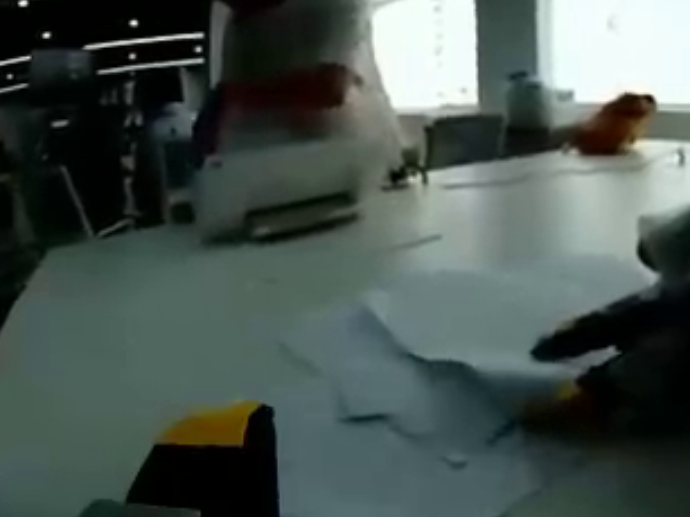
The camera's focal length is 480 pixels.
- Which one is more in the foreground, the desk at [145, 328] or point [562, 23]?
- The desk at [145, 328]
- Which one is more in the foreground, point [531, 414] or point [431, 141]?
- Point [531, 414]
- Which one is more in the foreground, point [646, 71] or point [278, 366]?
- Point [278, 366]
